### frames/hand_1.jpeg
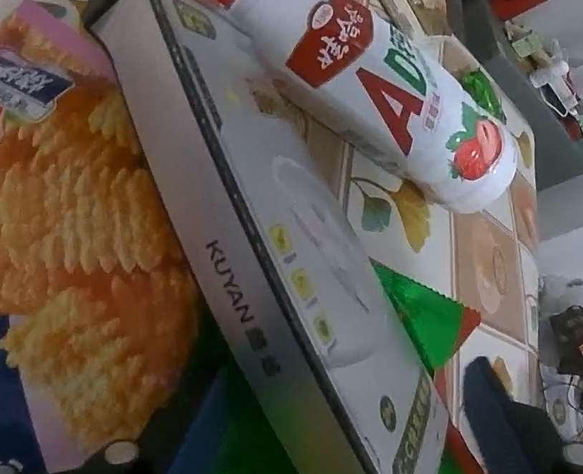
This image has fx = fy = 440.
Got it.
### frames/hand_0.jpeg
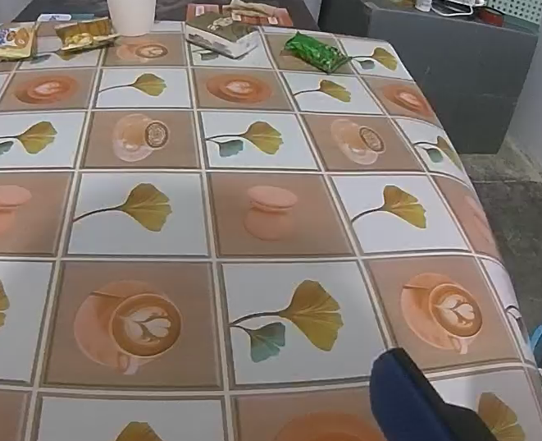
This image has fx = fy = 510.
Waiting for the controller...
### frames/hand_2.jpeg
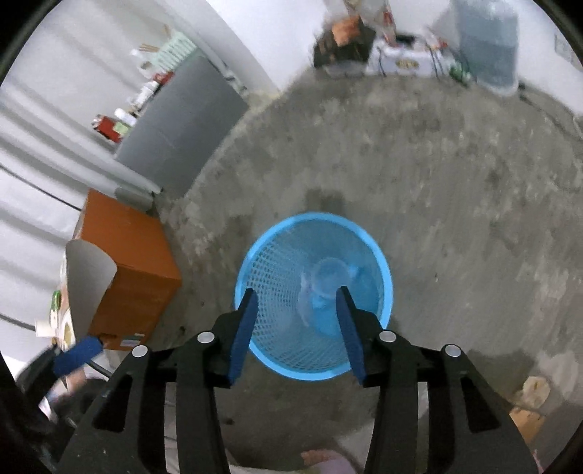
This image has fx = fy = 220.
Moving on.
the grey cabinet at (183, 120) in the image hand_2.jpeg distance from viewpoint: 0.741 meters
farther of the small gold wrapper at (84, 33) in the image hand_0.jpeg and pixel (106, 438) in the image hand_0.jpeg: the small gold wrapper at (84, 33) in the image hand_0.jpeg
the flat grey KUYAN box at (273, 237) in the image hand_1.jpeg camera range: 0.106 meters
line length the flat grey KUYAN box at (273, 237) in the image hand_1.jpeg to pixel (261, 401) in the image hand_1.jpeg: 0.043 meters
